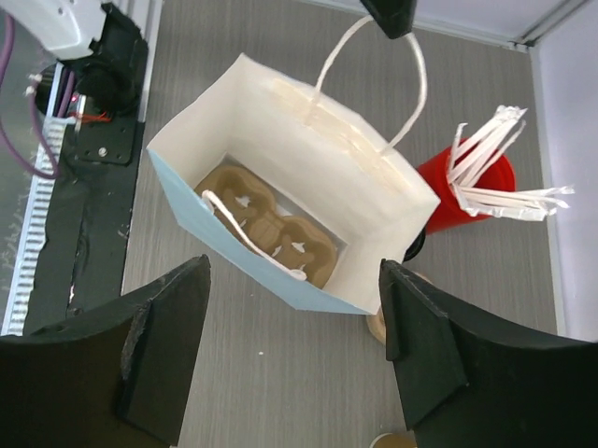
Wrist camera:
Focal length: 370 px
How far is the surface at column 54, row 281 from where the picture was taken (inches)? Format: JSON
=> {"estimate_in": 18.2}
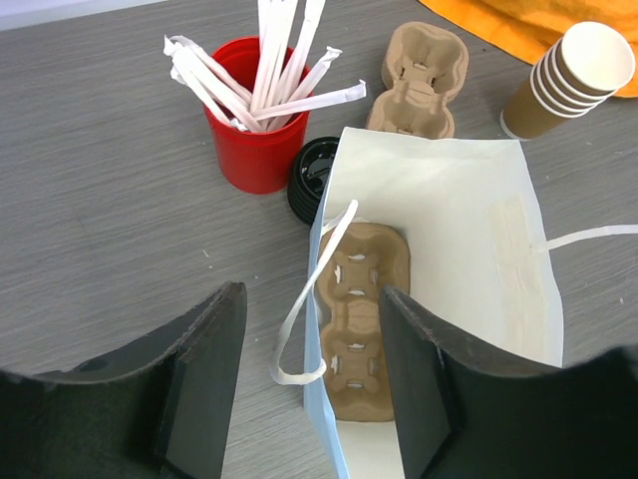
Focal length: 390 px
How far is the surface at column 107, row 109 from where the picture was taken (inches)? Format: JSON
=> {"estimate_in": 19.6}
